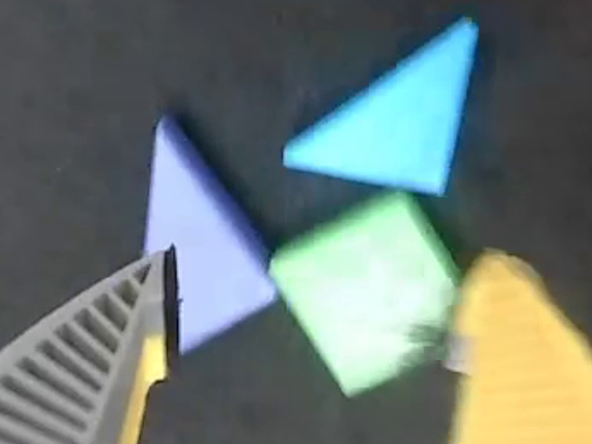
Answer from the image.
### Could you check if the spot at pixel <241, 371> is closer to the camera than 4 inches?
nope

### Could you check if the blue triangle seen at <395, 120> is closer to the camera than 9 inches?
yep

### Could you check if the spot at pixel <316, 323> is closer to the camera than 10 inches?
yep

### Could you check if the green square seen at <368, 294> is closer to the camera than 10 inches?
yep

### Could you check if the spot at pixel <199, 378> is closer to the camera than 10 inches?
yep

